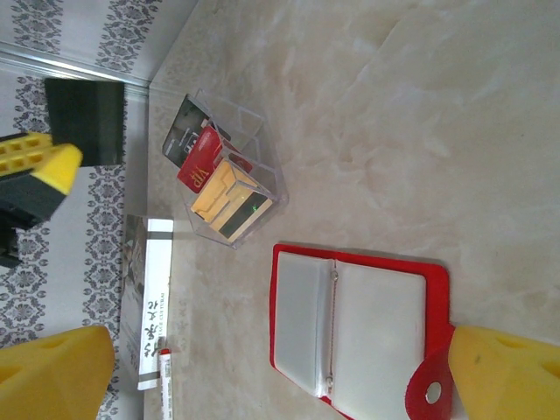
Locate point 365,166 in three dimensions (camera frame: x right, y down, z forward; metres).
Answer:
(0.056, -0.031, 0.226)

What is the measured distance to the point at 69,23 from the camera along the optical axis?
597mm

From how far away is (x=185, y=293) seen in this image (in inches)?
19.41

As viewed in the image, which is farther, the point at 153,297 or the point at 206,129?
the point at 153,297

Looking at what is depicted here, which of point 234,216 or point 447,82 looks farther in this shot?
point 234,216

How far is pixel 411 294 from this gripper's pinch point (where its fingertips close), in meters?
0.118

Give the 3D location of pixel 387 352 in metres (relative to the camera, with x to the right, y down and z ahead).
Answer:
(0.061, 0.079, 0.196)

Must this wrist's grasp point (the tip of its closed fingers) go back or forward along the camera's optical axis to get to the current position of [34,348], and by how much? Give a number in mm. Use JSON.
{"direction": "back", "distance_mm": 18}

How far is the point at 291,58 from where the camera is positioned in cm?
30.3

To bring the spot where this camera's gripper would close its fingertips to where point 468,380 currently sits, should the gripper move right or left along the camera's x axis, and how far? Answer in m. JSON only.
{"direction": "right", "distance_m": 0.047}

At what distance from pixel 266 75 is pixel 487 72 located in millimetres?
218

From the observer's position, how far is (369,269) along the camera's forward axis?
0.212m

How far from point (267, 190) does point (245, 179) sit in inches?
0.85

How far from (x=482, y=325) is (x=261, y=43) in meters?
0.316

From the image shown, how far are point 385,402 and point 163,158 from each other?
1.821ft

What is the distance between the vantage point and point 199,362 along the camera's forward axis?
0.439m

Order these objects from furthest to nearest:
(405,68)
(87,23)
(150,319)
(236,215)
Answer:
1. (87,23)
2. (150,319)
3. (236,215)
4. (405,68)

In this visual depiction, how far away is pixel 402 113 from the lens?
0.204 meters

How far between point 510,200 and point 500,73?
61 millimetres

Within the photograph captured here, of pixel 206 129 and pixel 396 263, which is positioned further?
pixel 206 129

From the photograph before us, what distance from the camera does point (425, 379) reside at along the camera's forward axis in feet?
0.516

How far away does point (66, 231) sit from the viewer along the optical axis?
2.234 feet

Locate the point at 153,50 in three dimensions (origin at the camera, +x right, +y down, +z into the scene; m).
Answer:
(-0.250, -0.323, 0.675)

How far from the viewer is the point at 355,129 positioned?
0.236m

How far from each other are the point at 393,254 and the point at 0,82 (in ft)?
2.616

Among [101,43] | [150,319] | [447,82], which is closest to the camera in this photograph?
[447,82]

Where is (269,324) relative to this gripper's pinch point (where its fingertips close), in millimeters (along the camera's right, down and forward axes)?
(-11, 65, 219)
